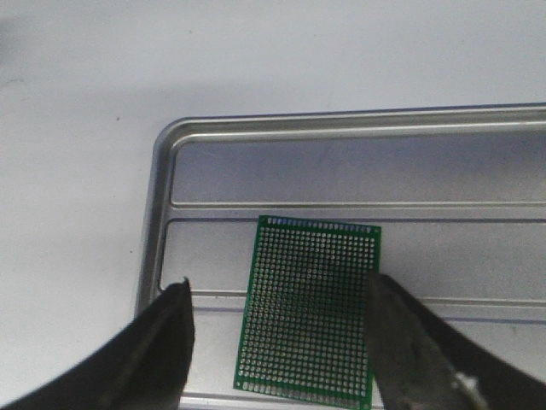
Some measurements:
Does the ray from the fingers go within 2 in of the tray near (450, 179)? no
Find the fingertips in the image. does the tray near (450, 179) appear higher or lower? higher
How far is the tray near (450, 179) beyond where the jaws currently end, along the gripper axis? 98 mm
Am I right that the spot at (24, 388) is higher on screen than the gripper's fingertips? no
